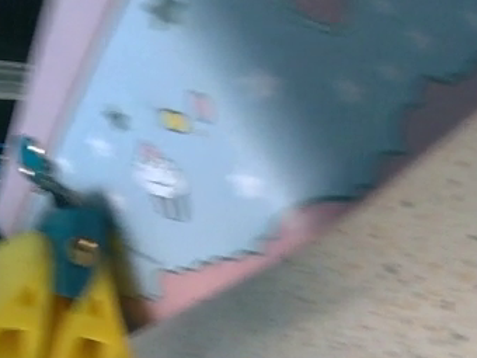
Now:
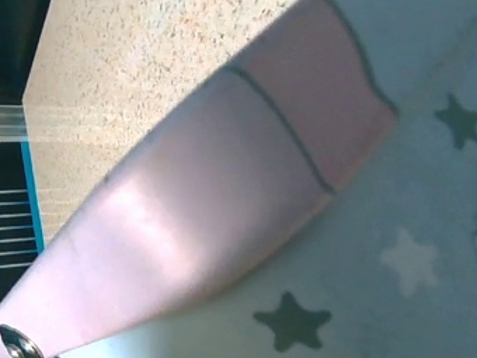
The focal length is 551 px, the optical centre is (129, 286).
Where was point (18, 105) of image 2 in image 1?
hidden
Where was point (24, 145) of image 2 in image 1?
hidden
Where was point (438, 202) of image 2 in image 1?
out of view
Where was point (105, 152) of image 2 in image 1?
hidden
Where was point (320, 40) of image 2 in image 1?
out of view
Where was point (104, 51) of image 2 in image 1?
hidden
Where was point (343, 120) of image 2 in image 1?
out of view
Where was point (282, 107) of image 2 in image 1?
out of view
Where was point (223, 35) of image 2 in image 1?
out of view
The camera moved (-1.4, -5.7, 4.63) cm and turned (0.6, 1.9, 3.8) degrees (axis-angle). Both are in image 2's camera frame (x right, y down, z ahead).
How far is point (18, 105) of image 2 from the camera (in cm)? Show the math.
Same point in image 1: hidden, so can't triangulate
Estimated depth ≈ 78.7 cm
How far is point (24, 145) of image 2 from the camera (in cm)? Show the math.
Same point in image 1: hidden, so can't triangulate
Estimated depth ≈ 80.1 cm
